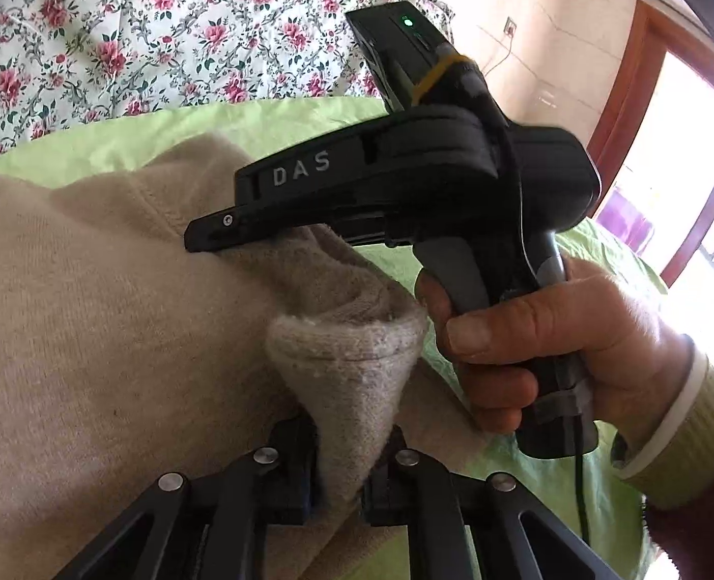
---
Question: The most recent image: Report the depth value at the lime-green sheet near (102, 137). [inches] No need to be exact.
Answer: Roughly 9 inches.

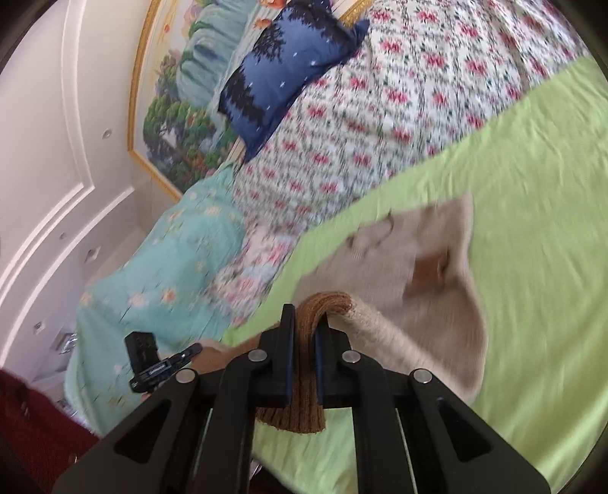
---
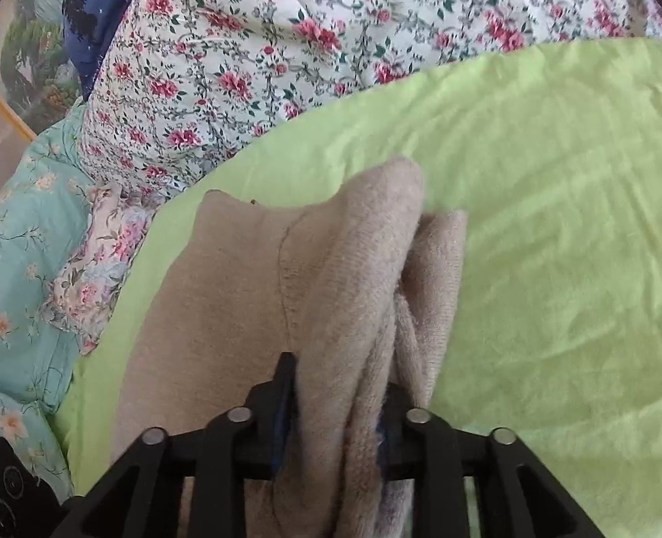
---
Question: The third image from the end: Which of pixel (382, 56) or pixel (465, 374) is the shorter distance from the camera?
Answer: Pixel (382, 56).

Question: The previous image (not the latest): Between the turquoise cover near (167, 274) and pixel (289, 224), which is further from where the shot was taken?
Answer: Pixel (289, 224).

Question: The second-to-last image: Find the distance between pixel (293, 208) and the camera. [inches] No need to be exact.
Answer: Roughly 32 inches.

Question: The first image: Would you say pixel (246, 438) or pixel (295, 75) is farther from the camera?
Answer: Pixel (295, 75).

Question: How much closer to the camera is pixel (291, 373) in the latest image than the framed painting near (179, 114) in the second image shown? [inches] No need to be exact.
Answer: 36 inches.

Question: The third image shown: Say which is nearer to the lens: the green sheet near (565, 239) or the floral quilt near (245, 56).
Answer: The green sheet.

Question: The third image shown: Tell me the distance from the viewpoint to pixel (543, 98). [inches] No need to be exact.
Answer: Roughly 5 inches.

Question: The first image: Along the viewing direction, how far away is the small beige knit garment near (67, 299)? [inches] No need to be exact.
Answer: Roughly 4 inches.

